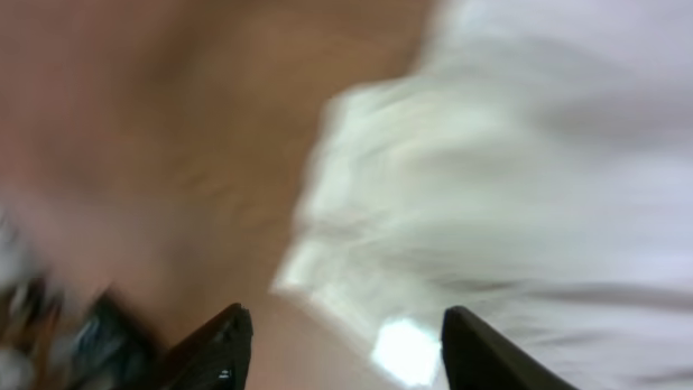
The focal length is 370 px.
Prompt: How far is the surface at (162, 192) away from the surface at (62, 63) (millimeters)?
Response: 247

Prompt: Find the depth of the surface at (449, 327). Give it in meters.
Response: 0.091

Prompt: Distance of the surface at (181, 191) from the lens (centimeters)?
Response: 37.0

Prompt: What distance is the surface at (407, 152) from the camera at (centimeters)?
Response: 25.7

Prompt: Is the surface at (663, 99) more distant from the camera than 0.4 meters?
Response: No.

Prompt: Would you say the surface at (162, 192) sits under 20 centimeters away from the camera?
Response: No.

